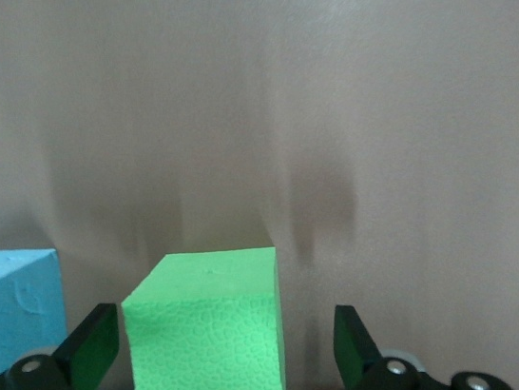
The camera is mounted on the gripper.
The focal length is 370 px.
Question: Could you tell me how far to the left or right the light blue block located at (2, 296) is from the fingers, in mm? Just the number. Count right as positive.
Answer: -99

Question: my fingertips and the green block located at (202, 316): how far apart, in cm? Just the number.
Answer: 4.1

